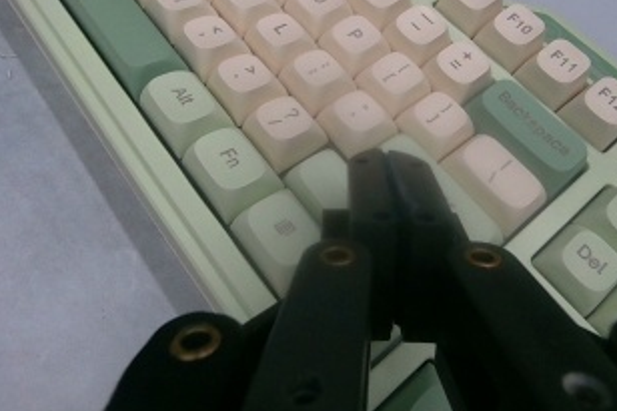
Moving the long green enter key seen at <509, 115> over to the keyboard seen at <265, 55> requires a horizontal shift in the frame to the left.
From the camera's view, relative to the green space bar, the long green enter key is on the right.
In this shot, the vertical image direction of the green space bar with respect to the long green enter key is up.
